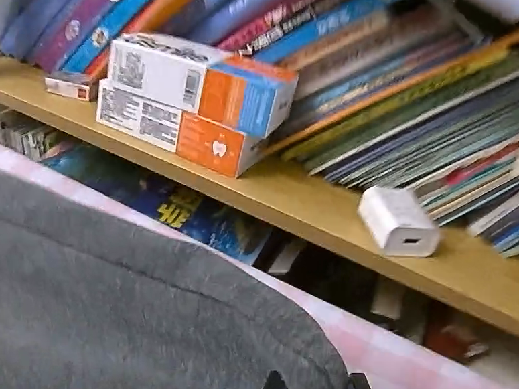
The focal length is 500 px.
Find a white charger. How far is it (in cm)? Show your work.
Location: (397, 225)
Edge pixels: (371, 187), (422, 258)
Size in pixels = √((422 − 371)² + (258 − 187)²) = 87 px
Real size ≈ 6.2 cm
Distance = focal length × real size / size in pixels = 500 × 6.2 / 87 = 35.6 cm
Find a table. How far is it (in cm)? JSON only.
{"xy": [416, 363], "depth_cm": 32.7}
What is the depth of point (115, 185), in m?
0.46
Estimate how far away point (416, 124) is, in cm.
35.6
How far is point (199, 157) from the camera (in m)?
0.37
